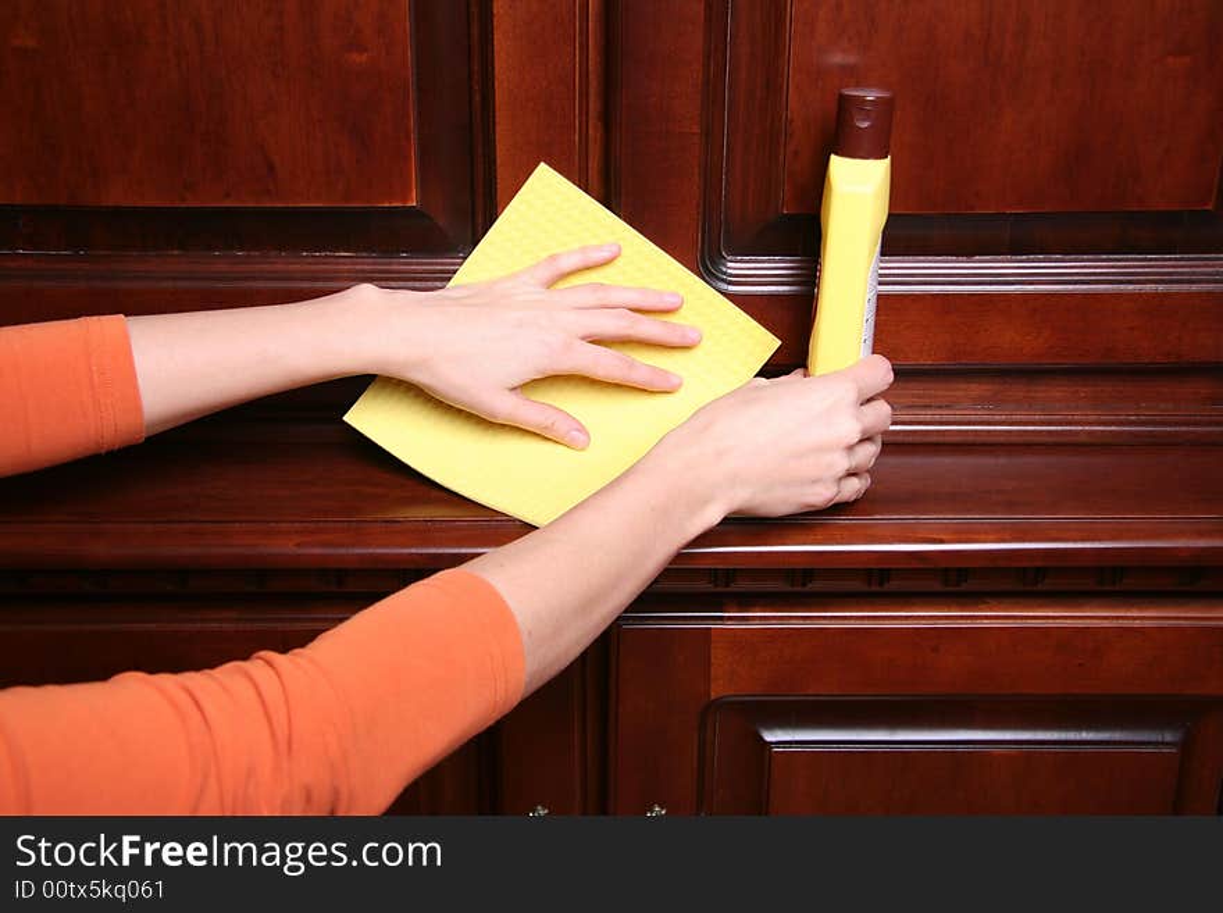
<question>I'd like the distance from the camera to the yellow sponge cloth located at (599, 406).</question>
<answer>106.5 centimeters</answer>
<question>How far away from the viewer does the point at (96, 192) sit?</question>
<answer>109.5 centimeters</answer>
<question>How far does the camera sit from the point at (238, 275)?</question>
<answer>111.2 centimeters</answer>
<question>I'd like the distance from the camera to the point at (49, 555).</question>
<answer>98.4 centimeters</answer>
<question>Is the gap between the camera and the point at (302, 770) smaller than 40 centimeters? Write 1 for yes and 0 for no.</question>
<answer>0</answer>
